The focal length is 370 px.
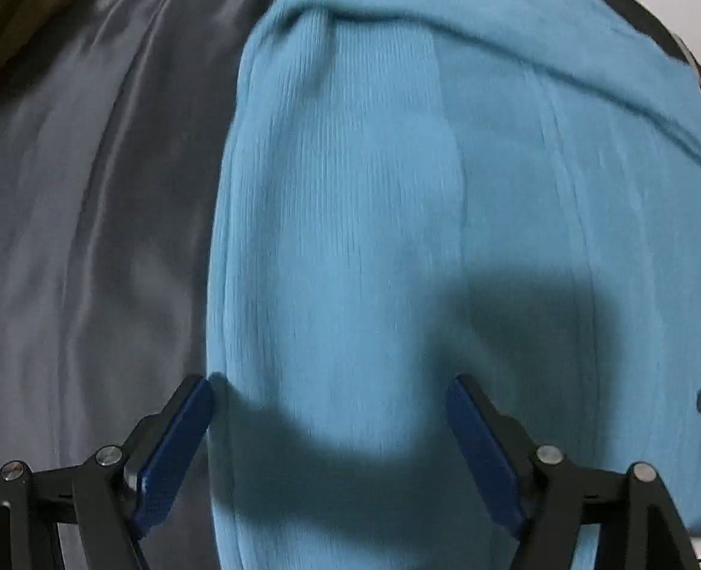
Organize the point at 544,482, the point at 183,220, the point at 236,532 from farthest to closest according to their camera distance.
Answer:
the point at 183,220, the point at 236,532, the point at 544,482

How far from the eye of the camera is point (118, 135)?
0.468 feet

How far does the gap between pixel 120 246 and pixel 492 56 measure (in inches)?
8.37

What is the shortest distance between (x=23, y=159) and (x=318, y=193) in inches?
6.36

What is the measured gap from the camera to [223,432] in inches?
4.37

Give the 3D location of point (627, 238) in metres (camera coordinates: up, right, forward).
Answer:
(0.025, 0.152, 0.162)

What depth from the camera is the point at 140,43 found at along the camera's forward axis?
16.0 cm

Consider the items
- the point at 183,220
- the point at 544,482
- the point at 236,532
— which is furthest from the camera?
the point at 183,220

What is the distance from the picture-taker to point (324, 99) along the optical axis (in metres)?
0.142

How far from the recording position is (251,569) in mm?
100

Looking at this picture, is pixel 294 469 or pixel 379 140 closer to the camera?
pixel 294 469

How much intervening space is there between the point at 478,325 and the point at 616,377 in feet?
0.291

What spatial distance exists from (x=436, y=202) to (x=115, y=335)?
0.441 ft

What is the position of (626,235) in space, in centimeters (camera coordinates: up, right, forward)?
(2.7, 15.1, 16.2)

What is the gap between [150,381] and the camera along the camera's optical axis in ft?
0.395

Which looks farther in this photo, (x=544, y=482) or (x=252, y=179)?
(x=252, y=179)

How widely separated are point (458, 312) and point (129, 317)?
0.124 metres

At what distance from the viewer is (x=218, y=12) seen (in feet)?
0.554

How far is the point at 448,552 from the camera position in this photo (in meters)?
0.113

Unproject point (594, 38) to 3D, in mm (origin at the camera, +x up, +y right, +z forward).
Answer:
(196, 200, 202)

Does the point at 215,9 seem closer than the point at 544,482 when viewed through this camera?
No

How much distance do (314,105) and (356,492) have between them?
0.147 meters

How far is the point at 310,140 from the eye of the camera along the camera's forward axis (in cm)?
13.7
